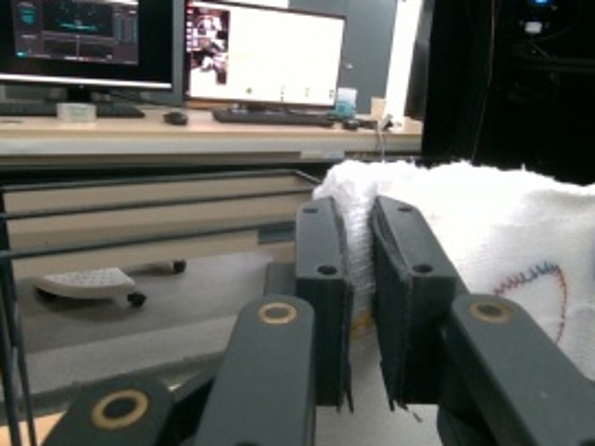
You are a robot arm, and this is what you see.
Where in the image can you see the towel?
519,244
dist pixel 198,214 to pixel 62,42? Round it.
0.7m.
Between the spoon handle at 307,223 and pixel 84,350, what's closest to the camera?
I don't see the spoon handle anywhere in the frame.
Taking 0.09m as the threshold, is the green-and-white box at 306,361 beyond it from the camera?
No green-and-white box in view, so I can't say.
